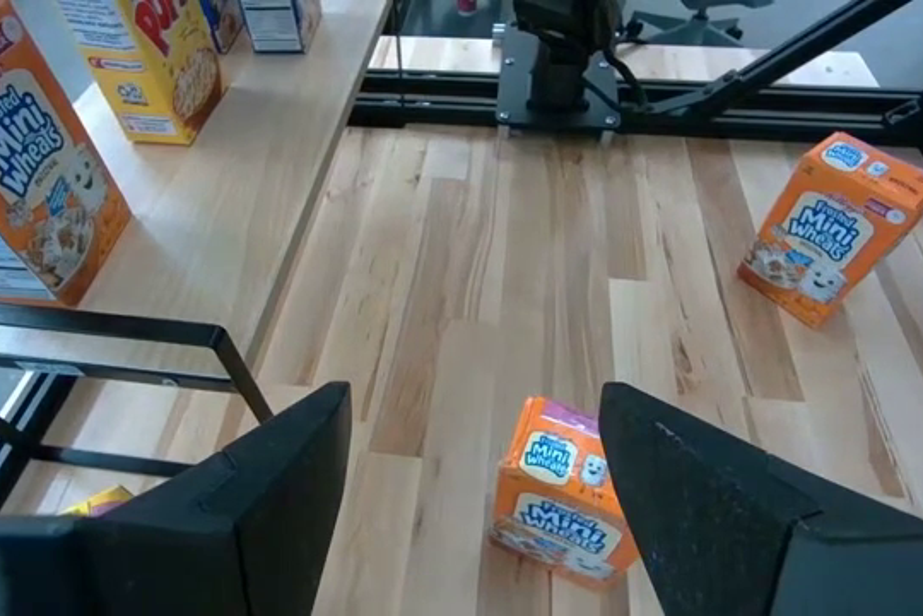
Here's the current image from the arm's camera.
**How do I get my jaws over to the yellow cereal box seen at (142, 36)? Need all three directions. Measure in metres. No need to be exact. Leave out the unit. Positive means right and down and forward.**
[-0.17, -0.10, +0.24]

